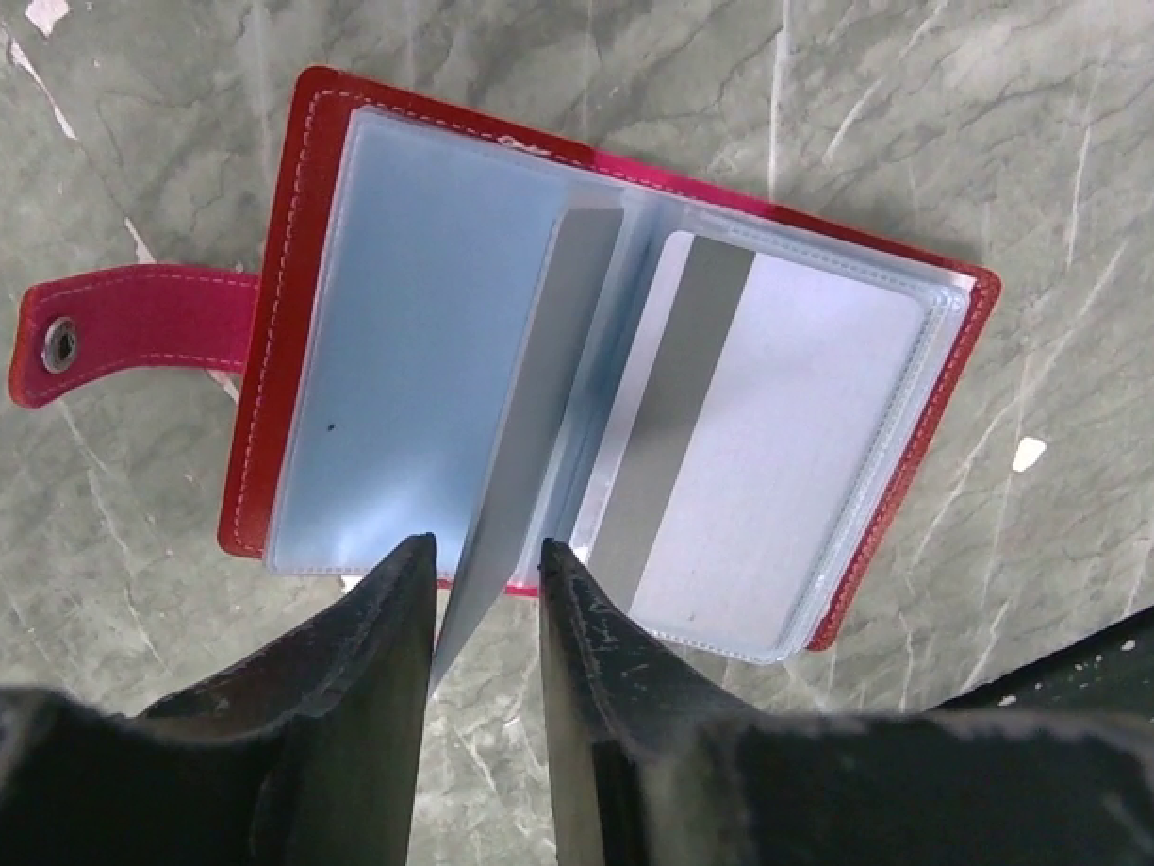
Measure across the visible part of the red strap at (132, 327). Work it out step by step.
True size ≈ 4.7 cm
Opposite edges: (16, 347), (254, 307)
Size in the image = √((254 − 16)² + (347 − 307)²) = 241 px
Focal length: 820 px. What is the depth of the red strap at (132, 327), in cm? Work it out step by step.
Distance = focal length × true size / size in the image = 820 × 4.7 / 241 = 16.0 cm
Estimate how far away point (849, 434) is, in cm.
16.9
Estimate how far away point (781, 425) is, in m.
0.17
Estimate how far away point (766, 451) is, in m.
0.17
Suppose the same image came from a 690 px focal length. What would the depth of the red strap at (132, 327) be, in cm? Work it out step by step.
Distance = focal length × true size / size in the image = 690 × 4.7 / 241 = 13.5 cm
